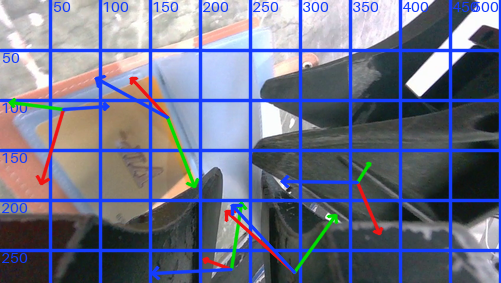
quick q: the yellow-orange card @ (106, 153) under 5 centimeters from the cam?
no
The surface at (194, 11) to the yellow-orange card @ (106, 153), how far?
~9.0 centimeters
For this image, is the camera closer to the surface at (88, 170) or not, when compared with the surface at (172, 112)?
yes
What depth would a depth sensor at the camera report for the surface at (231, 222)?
~21.9 centimeters
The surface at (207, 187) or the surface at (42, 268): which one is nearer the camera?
the surface at (42, 268)
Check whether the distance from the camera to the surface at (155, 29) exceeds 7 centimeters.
yes
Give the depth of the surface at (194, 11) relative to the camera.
~14.3 centimeters
